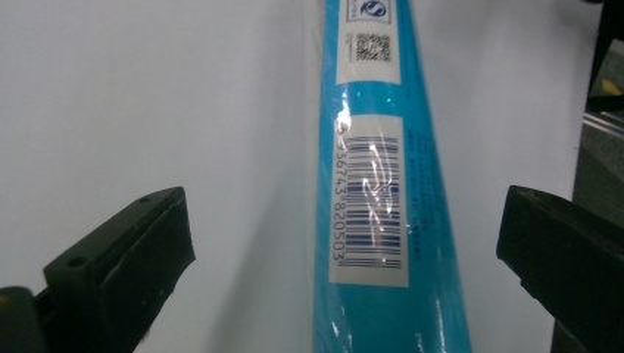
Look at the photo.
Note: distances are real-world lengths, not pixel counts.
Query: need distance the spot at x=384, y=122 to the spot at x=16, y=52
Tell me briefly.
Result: About 20.7 cm.
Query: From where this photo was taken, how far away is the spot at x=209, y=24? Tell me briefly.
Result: About 20.1 cm.
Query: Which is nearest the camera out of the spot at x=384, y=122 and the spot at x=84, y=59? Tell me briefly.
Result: the spot at x=384, y=122
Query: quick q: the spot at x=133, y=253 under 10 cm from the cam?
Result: Yes.
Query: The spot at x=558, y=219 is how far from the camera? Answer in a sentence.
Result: The spot at x=558, y=219 sits about 7.1 cm away.
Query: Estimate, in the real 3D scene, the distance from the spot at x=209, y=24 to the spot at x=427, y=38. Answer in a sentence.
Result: I get 14.4 cm.
